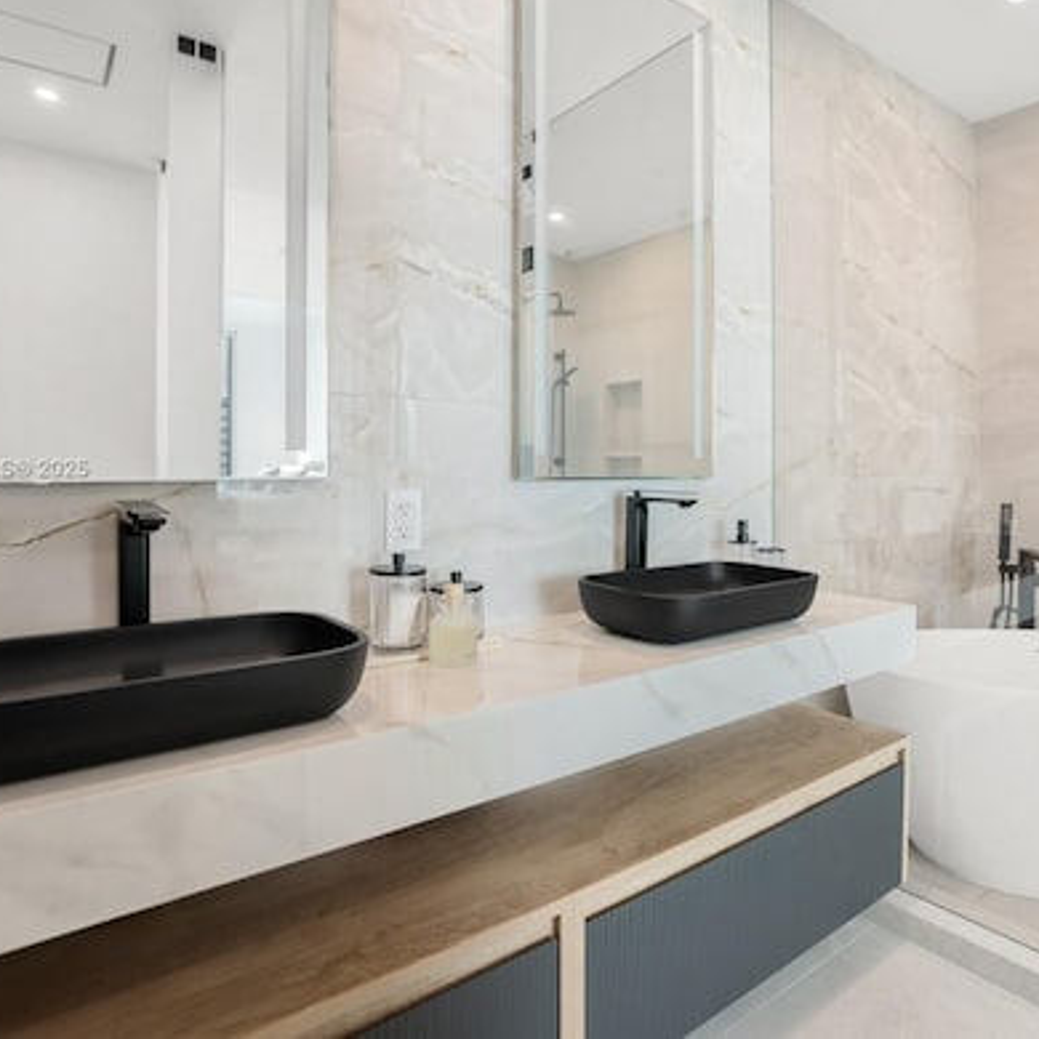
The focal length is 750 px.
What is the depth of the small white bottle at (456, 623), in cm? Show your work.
Opposite edges: (456, 570), (450, 666)
True span ≈ 16.8 cm
Span in pixels = √((456 − 450)² + (666 − 570)²) = 96 px
Distance from the camera = focal length × true span / span in pixels = 750 × 16.8 / 96 = 131.2 cm
